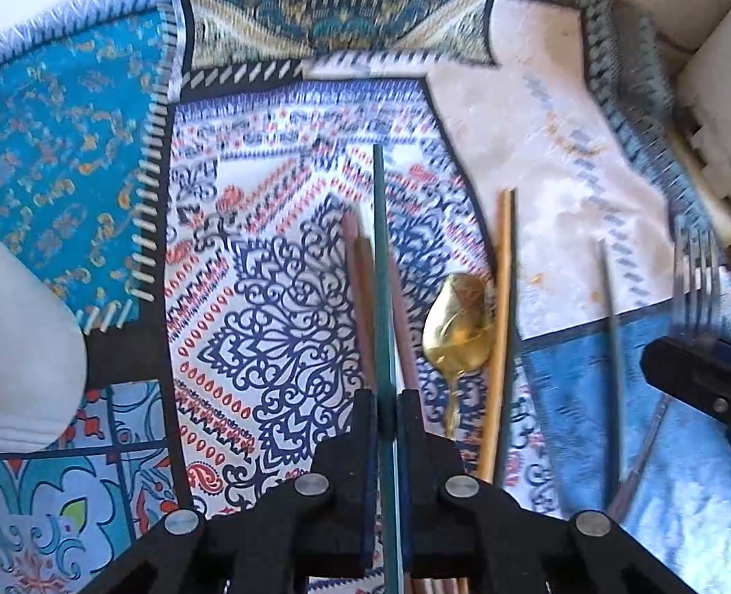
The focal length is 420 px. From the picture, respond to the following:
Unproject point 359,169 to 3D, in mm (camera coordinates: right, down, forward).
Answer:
(-4, -72, 230)

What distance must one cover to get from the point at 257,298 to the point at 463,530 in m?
0.150

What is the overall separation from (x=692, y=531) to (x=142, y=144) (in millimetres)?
423

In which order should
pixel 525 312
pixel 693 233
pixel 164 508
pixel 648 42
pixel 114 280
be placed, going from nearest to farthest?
pixel 164 508
pixel 114 280
pixel 525 312
pixel 693 233
pixel 648 42

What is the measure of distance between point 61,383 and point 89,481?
0.048 m

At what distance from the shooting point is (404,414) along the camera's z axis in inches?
4.26

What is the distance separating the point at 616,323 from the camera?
0.714 feet

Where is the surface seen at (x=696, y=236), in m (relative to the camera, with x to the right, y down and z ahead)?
(0.254, -0.048, 0.249)

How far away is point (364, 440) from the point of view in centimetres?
9.5

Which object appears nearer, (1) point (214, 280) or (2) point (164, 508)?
(2) point (164, 508)

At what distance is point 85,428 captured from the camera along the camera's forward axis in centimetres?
15.9

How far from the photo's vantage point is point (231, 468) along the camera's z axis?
16.6cm

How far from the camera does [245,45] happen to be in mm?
263

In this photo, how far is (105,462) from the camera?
0.511ft

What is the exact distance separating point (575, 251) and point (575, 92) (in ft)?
0.571

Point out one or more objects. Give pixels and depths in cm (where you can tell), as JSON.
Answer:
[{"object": "thin teal chopstick", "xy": [381, 266]}, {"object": "gold spoon", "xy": [457, 323], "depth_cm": 18.8}, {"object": "grey chopstick", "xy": [617, 370], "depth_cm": 20.6}, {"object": "tan chopstick", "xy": [503, 302], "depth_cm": 20.7}]

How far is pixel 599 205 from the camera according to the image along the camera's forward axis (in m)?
0.250

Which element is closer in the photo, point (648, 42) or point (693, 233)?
point (693, 233)
